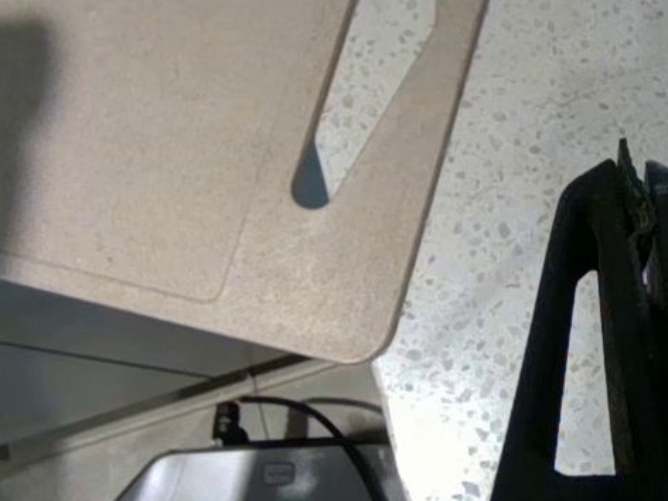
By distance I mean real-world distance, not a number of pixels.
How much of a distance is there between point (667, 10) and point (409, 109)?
9.5cm

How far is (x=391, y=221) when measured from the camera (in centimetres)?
30.8

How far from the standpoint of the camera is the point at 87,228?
31.4 cm

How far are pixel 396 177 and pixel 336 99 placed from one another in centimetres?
3.6

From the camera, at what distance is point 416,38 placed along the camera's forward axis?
314 mm

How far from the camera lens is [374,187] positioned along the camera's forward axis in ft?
1.017

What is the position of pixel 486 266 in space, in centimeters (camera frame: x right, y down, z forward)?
(5.0, 0.5, 29.6)

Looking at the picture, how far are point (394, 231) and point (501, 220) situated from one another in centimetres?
3.6

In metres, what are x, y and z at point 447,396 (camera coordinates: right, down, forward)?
(0.037, 0.047, 0.293)

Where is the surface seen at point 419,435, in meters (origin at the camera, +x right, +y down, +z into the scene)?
(0.028, 0.059, 0.294)

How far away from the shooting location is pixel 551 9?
1.001 ft

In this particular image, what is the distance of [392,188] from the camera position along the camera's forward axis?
1.013 ft

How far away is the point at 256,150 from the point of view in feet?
1.027

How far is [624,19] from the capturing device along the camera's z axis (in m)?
0.297

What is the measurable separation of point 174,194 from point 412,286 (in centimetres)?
8.2

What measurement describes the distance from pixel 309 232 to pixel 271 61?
58 mm

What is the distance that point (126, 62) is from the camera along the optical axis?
12.53 inches
